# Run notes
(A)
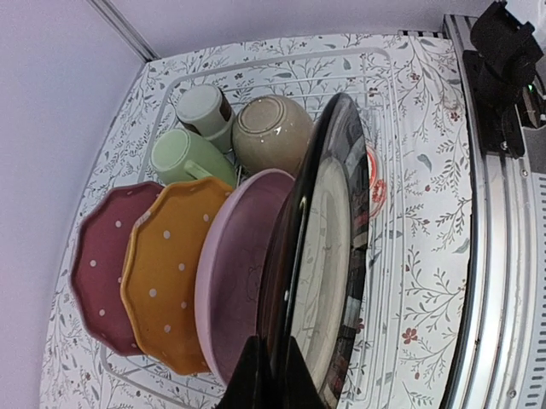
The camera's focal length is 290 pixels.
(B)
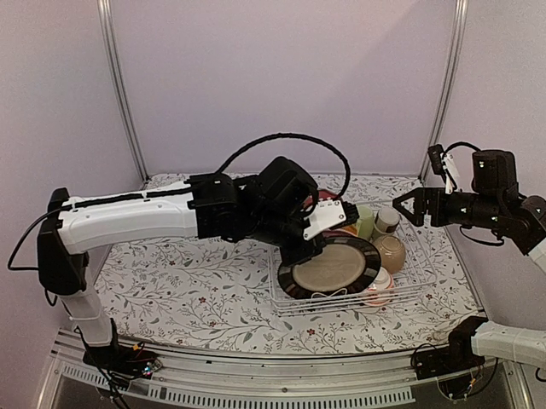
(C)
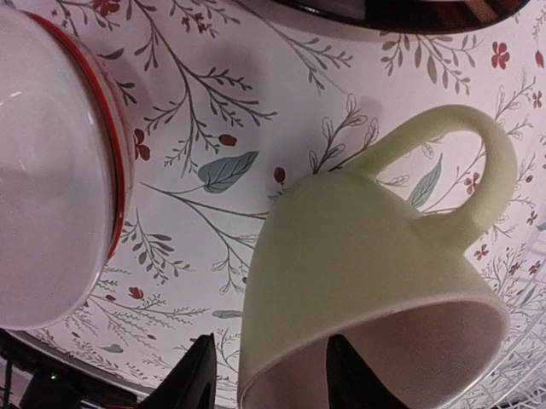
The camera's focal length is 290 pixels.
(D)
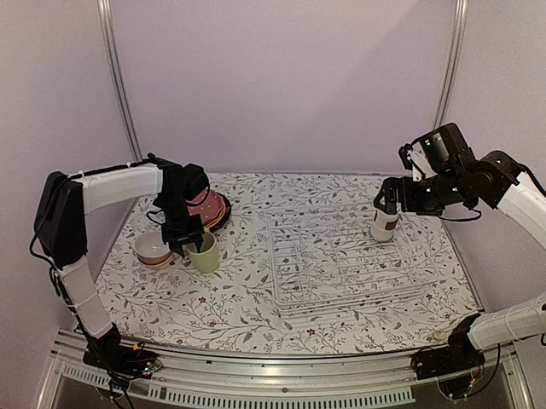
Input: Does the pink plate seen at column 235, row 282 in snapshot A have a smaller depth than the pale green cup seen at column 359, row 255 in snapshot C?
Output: No.
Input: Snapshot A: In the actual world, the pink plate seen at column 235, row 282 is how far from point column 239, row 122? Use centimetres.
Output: 21.9 centimeters.
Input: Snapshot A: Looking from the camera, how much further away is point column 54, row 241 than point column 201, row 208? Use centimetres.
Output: 23.5 centimeters.
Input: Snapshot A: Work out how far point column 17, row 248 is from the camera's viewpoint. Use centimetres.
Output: 42.6 centimeters.
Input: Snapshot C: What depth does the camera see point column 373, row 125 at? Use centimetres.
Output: 13.4 centimeters.
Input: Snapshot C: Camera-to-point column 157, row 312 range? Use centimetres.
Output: 18.7 centimeters.
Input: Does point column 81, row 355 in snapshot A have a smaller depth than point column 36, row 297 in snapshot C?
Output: No.
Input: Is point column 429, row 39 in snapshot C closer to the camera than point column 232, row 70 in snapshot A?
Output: Yes.
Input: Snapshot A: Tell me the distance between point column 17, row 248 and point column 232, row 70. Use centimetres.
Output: 56.2 centimeters.
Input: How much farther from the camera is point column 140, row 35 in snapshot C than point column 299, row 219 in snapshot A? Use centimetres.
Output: 3.4 centimeters.
